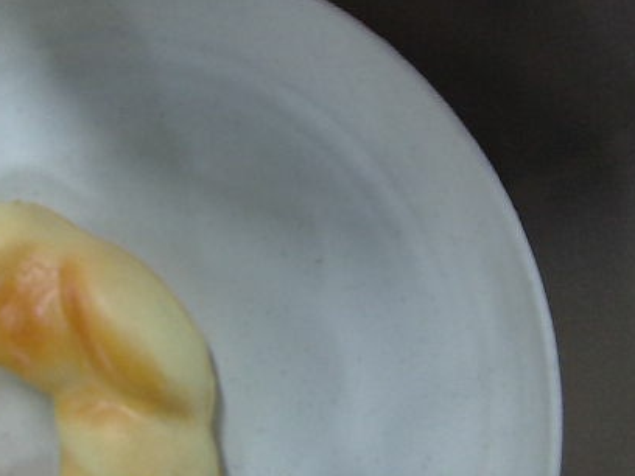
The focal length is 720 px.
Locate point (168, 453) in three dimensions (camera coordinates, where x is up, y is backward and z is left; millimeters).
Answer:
(-45, -156, 31)

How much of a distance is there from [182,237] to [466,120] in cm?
7.4

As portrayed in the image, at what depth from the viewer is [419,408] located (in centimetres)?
16.9

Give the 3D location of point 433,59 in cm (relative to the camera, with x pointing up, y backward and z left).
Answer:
(4.2, -16.8, -2.8)

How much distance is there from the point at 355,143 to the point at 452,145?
2.4 centimetres

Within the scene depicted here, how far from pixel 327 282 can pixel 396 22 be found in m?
0.06

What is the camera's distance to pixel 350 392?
0.17 metres

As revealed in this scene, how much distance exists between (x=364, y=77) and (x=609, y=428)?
10.0 cm

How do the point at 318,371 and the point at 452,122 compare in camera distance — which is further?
the point at 318,371

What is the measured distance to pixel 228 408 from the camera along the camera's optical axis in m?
0.18

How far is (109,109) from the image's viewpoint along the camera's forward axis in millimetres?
174

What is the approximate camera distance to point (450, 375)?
0.543 ft

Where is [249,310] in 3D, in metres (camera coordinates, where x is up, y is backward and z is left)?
(-0.017, -0.175, 0.016)

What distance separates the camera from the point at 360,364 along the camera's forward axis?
17.2 centimetres

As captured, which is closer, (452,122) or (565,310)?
(452,122)

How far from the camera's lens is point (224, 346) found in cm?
17.7

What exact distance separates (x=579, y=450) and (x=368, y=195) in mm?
78

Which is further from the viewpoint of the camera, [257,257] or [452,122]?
[257,257]

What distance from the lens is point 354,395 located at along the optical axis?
17.3 centimetres

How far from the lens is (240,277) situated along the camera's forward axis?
17.5 centimetres
